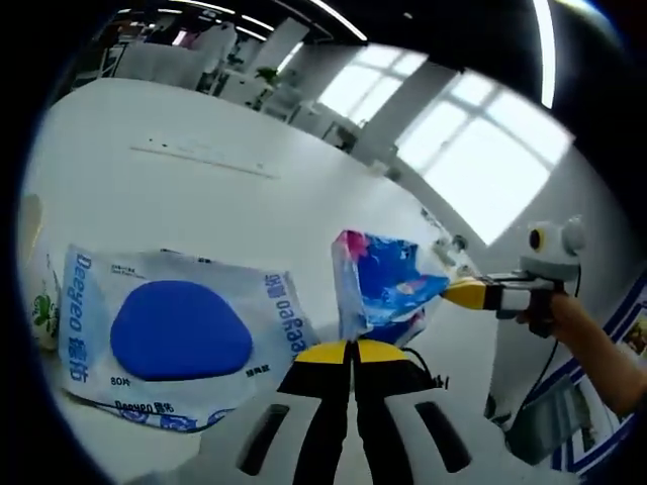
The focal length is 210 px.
Query: Who's farther from the camera here, pixel (x=376, y=257) or the long white power strip @ (x=192, y=155)?
Result: The long white power strip @ (x=192, y=155) is deeper.
Query: Would you say the white tabletop @ (x=202, y=202) lies more than 10 centimeters from where the camera is? (yes/no)
Result: yes
Query: From where this photo was taken, how far away is pixel (x=312, y=302)? In cm, please.
Result: That's 22.4 centimeters.
Query: What's the distance to pixel (x=329, y=181) from the camera position? In cm, please.
Result: 55.6 centimeters, roughly.
Query: Along the optical axis, what's the offset from pixel (x=491, y=317) to pixel (x=488, y=224)? In cm, please.
Result: About 109.3 centimeters.
Query: Distance from pixel (x=329, y=181) to the white tabletop @ (x=202, y=202)? In cm, please.
Result: It's about 38.7 centimeters.
Query: Pixel (x=221, y=167) is less than 20 centimeters from camera, true? (yes/no)
Result: no
